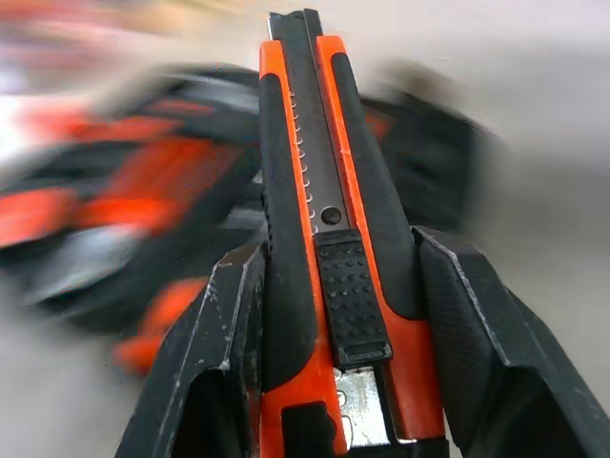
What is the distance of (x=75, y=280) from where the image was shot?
188 millimetres

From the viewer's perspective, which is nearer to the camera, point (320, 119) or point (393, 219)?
point (393, 219)

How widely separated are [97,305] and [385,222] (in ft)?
0.468

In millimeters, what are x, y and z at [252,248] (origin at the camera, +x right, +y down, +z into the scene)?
(-13, 4, 90)

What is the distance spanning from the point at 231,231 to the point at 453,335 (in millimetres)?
151

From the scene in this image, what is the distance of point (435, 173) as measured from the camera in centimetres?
23.0

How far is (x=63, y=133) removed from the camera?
0.900ft

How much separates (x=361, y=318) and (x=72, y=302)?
0.155 metres

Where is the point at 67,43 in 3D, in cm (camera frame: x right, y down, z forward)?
(-24.2, -19.0, 37.9)

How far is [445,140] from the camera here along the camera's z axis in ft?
0.822

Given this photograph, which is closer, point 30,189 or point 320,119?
point 320,119

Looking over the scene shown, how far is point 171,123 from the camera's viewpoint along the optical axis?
0.913ft

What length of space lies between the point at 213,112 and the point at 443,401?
0.881 ft

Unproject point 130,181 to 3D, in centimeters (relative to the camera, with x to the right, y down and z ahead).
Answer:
(-11.0, -3.0, 23.6)

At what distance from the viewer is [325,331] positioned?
0.276 feet

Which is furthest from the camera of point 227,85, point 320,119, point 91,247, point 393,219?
point 227,85

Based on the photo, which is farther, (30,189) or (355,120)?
(30,189)

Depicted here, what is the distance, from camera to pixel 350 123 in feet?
0.404

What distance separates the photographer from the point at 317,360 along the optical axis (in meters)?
0.080

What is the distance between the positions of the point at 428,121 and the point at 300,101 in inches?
6.50

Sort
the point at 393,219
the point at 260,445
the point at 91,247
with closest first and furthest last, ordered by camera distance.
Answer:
the point at 260,445 < the point at 393,219 < the point at 91,247

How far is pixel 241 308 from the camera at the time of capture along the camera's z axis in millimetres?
68
